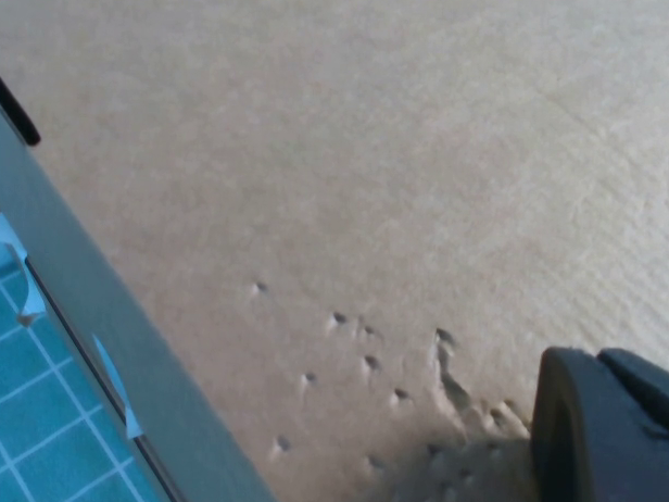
Compute the norm of the vector from point (x=322, y=36) to point (x=527, y=87). Use centimeters. Return JSON.
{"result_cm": 5.8}
Tell me the distance from the viewpoint to point (x=0, y=40). Use centimeters. Return JSON.
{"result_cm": 17.5}
Estimate depth: point (x=136, y=88). Use centimeters. Return JSON.
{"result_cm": 16.8}
What's the 3D distance point (x=552, y=279) to point (x=0, y=40)? Use centimeters. Return JSON.
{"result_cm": 15.1}
Between point (x=527, y=87) and point (x=552, y=279), which is at greater depth? Return JSON.
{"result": "point (x=527, y=87)"}
depth from camera for point (x=239, y=386)
Use centimeters. Return JSON.
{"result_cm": 12.4}
